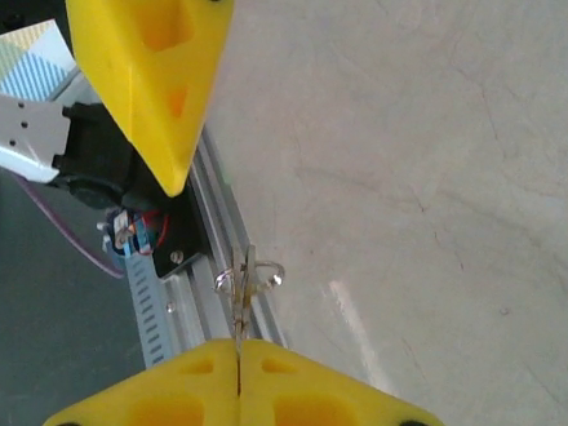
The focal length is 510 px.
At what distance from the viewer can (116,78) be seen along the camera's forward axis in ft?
0.342

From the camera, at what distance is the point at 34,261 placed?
2.220 feet

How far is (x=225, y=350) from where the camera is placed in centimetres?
8.6

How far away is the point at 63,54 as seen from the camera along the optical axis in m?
0.721

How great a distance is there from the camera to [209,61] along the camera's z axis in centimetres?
9.6

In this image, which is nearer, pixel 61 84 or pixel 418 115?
pixel 418 115

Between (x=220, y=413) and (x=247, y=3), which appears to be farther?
(x=247, y=3)

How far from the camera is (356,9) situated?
1.552 feet

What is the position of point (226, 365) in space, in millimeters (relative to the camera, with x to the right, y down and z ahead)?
(-9, 24, 81)

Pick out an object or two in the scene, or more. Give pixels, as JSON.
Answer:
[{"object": "thin silvery key", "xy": [240, 305]}]

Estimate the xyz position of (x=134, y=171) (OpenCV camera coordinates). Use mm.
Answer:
(-143, -40, 472)

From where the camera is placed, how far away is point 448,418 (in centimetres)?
35.2

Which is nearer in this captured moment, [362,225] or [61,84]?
[362,225]

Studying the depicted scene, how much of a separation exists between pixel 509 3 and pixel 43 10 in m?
0.368

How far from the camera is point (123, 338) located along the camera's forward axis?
0.540 meters

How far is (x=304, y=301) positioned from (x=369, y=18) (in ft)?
0.855

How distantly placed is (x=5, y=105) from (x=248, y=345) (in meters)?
0.393

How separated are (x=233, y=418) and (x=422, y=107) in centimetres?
38.3
